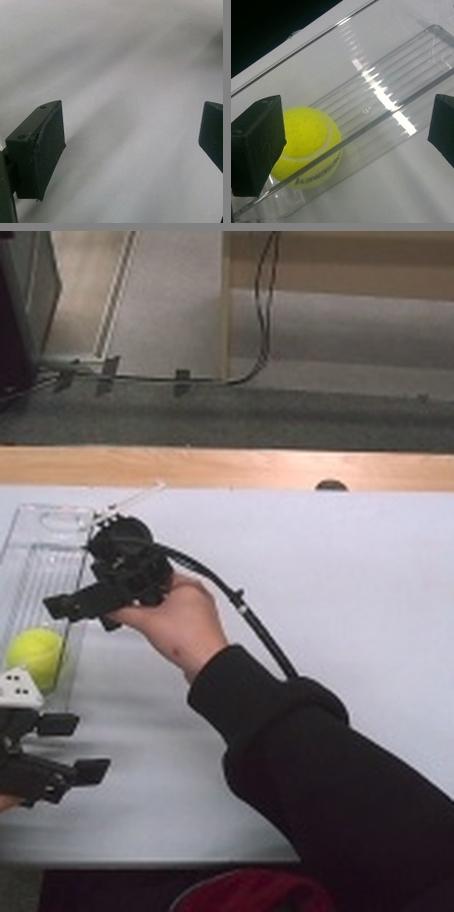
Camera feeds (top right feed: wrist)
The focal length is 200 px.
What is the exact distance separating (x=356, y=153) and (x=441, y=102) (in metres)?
0.115

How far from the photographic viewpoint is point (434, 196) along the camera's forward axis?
16.1cm

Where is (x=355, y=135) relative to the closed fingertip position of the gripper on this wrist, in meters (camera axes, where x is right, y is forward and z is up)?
(-0.001, 0.011, -0.006)

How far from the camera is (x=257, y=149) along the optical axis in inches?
2.95

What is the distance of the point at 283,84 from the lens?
201 millimetres

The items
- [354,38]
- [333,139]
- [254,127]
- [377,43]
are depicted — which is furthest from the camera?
[377,43]

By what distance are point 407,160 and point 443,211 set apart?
47 mm

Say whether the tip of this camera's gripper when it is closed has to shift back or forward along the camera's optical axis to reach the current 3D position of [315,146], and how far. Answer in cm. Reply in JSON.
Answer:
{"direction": "forward", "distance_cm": 3.2}

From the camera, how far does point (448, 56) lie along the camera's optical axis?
211 millimetres

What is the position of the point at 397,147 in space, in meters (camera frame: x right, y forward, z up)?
(0.051, 0.187, -0.033)

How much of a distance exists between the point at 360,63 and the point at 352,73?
0.015 metres

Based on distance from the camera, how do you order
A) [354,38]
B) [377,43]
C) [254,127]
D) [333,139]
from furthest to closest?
1. [377,43]
2. [354,38]
3. [333,139]
4. [254,127]

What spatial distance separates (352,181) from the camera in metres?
0.185

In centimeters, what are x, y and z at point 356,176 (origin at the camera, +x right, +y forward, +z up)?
(1.3, 18.6, -6.0)

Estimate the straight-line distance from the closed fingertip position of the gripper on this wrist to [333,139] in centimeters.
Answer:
4.9

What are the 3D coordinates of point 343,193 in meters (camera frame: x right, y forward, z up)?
(0.000, 0.183, -0.075)

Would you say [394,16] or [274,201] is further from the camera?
[394,16]

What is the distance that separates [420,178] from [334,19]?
24.4 cm

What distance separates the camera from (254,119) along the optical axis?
78 millimetres

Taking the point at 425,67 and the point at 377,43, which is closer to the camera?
the point at 425,67

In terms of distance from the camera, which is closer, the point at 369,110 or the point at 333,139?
the point at 333,139

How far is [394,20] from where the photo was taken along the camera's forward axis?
253mm

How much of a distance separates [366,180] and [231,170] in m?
0.133

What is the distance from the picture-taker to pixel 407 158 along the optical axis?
0.180 metres

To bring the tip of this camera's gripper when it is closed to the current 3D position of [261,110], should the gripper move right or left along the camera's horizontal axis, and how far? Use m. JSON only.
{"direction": "left", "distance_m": 0.044}

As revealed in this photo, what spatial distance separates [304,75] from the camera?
21.1cm

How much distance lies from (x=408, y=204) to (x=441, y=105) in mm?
106
